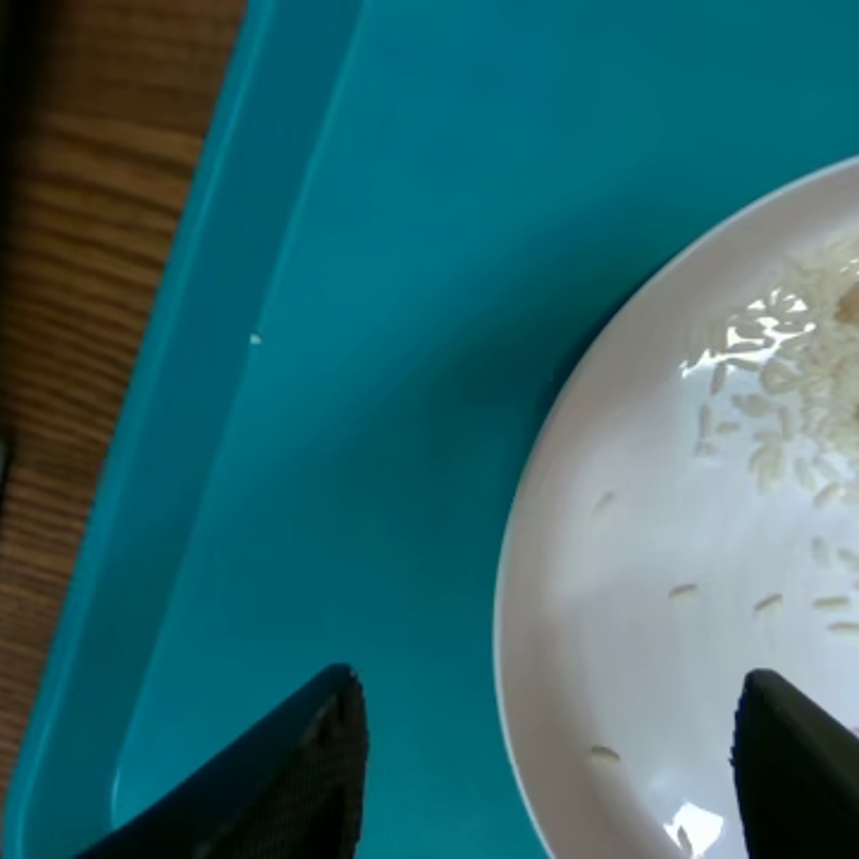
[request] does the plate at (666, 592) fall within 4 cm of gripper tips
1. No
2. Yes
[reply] 1.
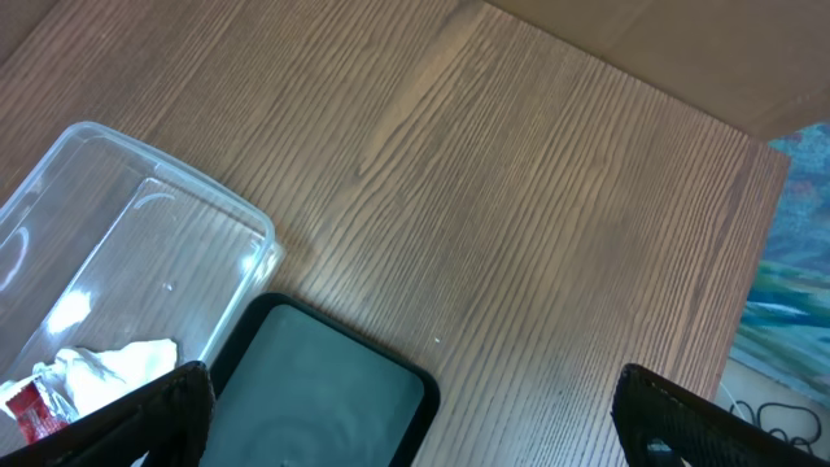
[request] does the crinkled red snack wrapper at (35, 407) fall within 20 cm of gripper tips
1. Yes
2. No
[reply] 2.
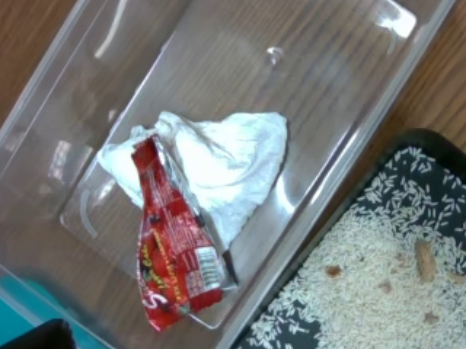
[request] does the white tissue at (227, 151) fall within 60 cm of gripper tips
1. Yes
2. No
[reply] 1.
